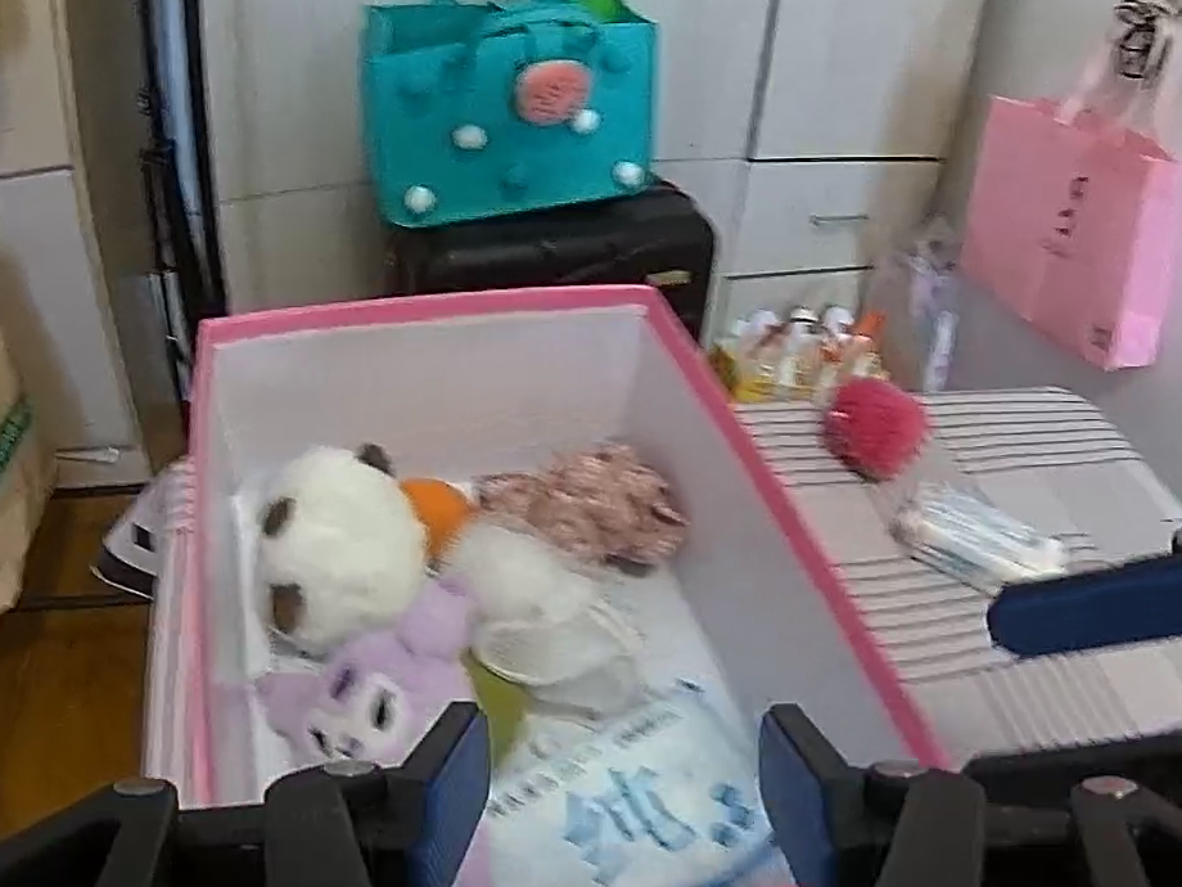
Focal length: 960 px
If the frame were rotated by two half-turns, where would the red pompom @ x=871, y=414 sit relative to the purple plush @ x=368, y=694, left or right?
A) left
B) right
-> B
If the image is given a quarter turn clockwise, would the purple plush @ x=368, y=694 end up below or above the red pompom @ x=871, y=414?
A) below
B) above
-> B
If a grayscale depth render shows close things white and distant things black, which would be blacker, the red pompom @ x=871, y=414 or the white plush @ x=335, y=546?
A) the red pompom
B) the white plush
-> A
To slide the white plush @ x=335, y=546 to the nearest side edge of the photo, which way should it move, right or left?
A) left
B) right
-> A
